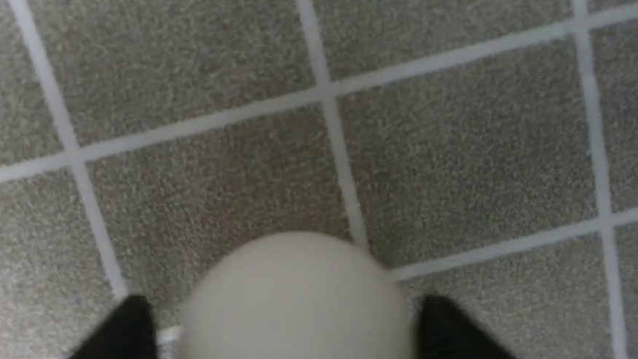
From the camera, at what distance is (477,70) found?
12.2 centimetres

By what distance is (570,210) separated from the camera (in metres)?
0.131

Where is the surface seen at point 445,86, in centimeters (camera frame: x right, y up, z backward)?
(2.3, 1.7, -12.2)

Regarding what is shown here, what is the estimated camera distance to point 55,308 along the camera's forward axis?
0.407 feet

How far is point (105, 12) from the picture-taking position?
11.1 cm

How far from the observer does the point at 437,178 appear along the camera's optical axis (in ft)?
0.414

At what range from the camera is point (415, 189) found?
0.414 ft

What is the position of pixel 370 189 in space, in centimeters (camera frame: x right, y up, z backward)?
(1.0, -0.2, -12.5)

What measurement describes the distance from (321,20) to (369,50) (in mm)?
10

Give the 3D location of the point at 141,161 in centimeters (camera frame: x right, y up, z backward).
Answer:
(-3.2, 0.3, -11.9)

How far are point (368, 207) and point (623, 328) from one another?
0.059m

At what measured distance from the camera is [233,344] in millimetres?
97

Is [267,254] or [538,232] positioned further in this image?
[538,232]

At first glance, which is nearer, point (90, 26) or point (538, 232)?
point (90, 26)

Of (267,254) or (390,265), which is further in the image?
(390,265)

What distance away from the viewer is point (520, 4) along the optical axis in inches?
4.71

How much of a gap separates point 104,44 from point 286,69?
1.26 inches

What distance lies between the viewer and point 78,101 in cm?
11.4

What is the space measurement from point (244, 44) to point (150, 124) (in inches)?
0.87

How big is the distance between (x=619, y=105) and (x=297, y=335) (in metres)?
0.075

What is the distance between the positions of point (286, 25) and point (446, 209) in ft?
0.151
